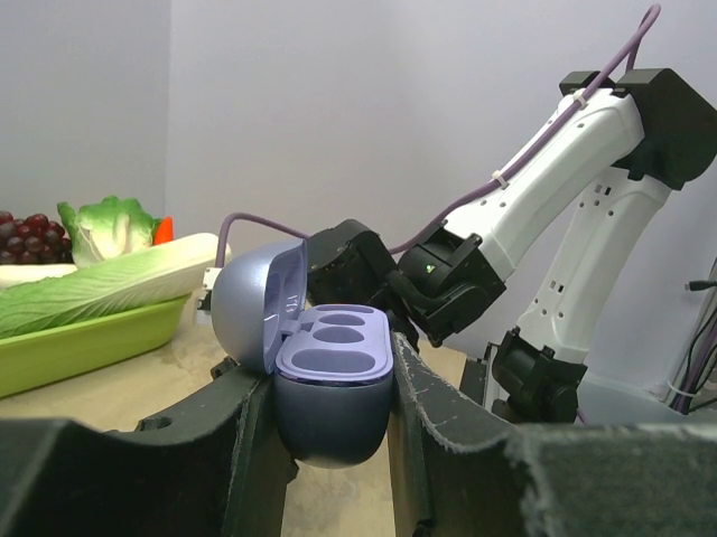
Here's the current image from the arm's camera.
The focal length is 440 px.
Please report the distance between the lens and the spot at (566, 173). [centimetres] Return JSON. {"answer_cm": 36.3}
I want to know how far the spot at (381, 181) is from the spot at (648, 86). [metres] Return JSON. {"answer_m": 0.484}
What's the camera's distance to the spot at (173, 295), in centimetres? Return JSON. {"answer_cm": 56.0}
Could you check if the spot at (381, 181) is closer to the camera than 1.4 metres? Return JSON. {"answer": true}
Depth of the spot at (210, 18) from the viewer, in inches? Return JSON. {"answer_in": 32.1}
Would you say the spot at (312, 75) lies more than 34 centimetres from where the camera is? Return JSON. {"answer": true}
